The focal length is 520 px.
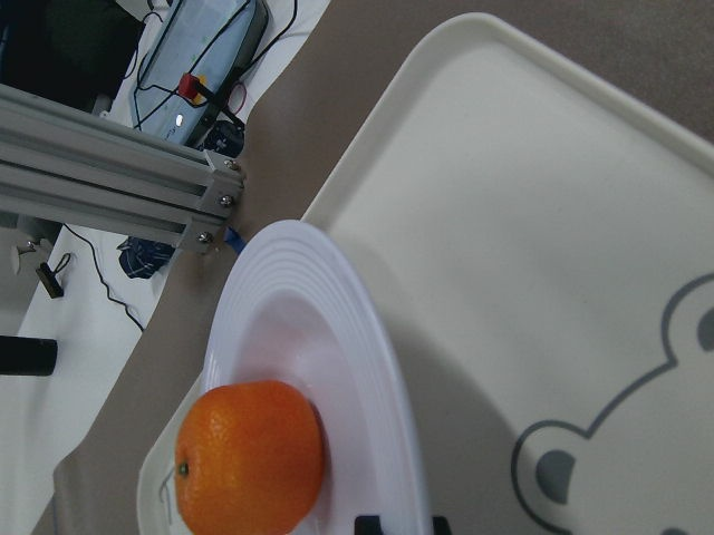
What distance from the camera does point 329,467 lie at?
8.33 inches

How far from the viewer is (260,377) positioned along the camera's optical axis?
253mm

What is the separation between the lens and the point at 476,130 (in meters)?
0.221

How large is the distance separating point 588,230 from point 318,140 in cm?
17.3

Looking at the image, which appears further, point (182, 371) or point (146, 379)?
point (146, 379)

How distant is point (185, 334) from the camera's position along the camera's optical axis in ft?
1.254

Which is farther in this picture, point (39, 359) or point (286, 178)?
point (39, 359)

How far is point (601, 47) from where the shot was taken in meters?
0.188

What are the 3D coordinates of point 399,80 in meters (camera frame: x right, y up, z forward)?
(0.020, 0.089, 0.249)

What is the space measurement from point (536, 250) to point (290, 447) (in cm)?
12.2

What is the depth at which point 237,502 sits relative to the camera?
19.1 centimetres

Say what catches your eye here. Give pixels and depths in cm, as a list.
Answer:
- plate (369, 346): 14.8 cm
- tray (537, 256): 19.1 cm

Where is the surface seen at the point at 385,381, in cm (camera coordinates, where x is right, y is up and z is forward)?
(0.7, -3.1, 13.8)

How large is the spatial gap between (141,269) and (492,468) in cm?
57.9

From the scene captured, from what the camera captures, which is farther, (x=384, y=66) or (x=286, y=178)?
(x=286, y=178)

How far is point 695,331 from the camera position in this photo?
5.96 inches

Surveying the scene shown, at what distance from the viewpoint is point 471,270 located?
0.211 metres

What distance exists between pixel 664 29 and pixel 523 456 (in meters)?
0.154
